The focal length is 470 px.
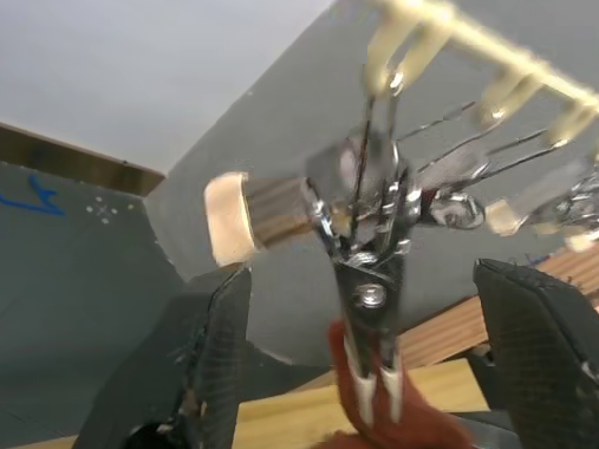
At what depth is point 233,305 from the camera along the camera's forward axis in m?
0.086

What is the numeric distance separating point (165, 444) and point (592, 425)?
57 millimetres

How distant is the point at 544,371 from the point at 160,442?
0.190 ft

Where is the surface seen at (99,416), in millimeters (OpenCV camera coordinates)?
(-26, 25, 62)

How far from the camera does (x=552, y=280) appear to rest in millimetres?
81

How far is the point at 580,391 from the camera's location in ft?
0.203

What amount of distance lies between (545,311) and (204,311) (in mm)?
55

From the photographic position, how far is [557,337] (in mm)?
68

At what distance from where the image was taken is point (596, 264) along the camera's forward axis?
586mm

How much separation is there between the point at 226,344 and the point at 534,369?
0.169 feet

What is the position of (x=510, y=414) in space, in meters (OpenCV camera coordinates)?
(0.040, 0.036, 0.085)

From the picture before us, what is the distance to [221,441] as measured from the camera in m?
0.074

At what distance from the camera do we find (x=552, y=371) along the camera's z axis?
6.9 cm

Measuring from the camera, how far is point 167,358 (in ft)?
0.222

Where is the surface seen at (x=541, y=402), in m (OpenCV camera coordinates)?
(0.038, 0.028, 0.071)

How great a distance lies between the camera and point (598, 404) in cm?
5.9

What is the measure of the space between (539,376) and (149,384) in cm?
6.0
